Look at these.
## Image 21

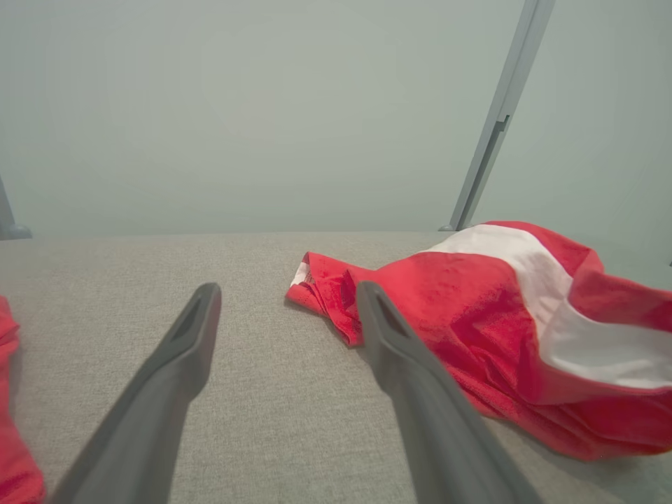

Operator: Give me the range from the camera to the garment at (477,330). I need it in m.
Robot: 0.241
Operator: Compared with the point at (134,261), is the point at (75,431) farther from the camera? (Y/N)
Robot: N.
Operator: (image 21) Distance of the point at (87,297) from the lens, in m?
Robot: 0.264
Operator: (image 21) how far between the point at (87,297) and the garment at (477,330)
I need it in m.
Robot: 0.307
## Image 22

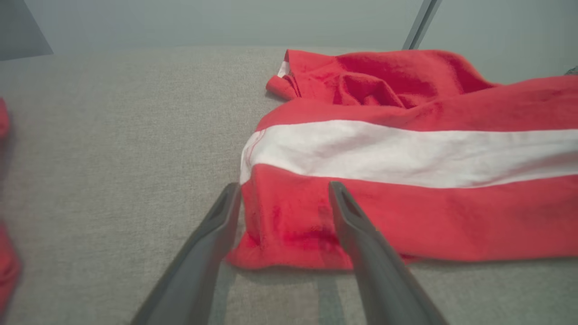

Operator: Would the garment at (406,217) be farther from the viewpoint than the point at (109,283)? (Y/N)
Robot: Y.
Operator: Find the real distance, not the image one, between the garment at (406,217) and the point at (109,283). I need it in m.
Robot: 0.160
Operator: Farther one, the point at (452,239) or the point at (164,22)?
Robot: point at (164,22)
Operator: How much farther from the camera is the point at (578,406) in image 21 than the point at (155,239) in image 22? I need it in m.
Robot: 0.095
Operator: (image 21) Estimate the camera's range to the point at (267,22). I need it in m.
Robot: 0.565
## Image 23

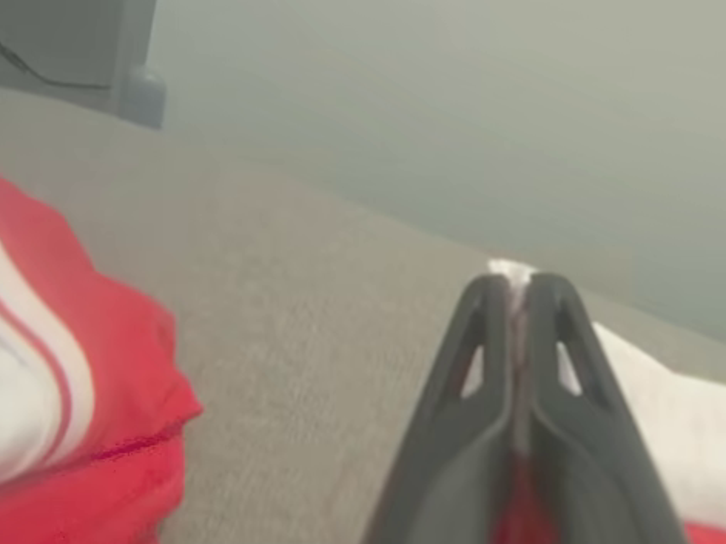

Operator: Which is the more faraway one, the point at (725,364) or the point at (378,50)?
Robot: point at (378,50)
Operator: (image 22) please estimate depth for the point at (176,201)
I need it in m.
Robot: 0.133
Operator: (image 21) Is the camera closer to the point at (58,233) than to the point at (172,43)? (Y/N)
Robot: N.
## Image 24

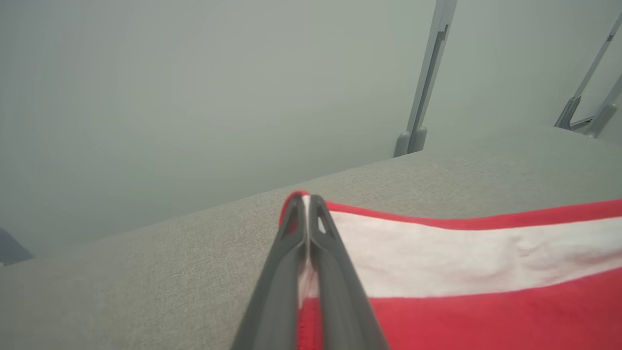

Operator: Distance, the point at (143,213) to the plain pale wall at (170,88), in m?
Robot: 0.271
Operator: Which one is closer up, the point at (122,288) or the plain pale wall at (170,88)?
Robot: point at (122,288)
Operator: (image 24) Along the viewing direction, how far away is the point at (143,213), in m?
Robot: 0.494
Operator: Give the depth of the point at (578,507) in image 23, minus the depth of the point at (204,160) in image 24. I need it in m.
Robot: -0.417
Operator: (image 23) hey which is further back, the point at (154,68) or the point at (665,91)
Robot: point at (154,68)
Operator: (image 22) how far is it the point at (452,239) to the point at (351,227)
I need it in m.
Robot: 0.086
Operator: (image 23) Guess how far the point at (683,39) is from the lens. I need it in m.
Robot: 0.591
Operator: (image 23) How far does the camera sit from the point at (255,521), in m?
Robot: 0.253
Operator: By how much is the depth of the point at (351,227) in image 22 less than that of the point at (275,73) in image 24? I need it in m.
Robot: 0.373
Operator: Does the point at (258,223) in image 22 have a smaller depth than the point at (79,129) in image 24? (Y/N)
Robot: Y.
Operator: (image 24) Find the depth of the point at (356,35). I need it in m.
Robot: 0.477
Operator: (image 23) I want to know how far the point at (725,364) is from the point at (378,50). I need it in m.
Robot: 0.415
